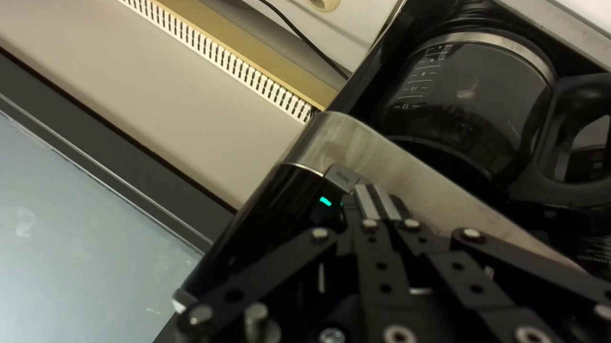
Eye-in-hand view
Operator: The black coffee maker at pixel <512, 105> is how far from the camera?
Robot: ~10.3 inches
